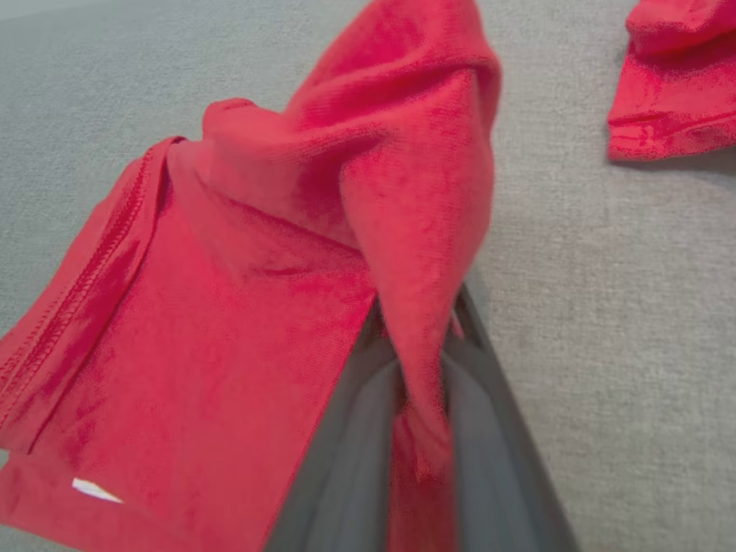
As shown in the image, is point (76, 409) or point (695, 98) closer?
point (695, 98)

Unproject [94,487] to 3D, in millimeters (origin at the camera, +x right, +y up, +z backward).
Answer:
(-99, -77, -177)

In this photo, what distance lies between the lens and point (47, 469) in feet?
0.60

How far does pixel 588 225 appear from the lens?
166mm

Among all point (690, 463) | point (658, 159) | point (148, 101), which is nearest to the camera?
point (690, 463)

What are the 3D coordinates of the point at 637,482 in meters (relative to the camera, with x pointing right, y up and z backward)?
(0.082, -0.064, -0.130)

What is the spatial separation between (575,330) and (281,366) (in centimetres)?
10.5

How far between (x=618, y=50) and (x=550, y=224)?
114mm

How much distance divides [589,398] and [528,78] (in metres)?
0.16

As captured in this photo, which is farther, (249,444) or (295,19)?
(295,19)

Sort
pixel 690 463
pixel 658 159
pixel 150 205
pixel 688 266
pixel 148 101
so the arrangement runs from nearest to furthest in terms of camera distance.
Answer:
pixel 690 463, pixel 688 266, pixel 658 159, pixel 150 205, pixel 148 101

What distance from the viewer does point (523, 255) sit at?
168 millimetres

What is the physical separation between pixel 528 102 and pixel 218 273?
0.16m

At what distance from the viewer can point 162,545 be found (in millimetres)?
163

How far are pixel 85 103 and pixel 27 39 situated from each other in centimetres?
17.0

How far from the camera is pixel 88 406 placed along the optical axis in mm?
187

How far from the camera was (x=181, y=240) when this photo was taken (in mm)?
200

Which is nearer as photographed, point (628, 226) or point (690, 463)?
point (690, 463)

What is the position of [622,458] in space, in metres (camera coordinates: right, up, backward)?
(0.079, -0.058, -0.133)

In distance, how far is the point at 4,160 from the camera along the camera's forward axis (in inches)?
11.80

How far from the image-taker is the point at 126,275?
20.2 cm

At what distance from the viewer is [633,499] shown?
0.422 feet

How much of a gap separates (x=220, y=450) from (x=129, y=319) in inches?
2.79
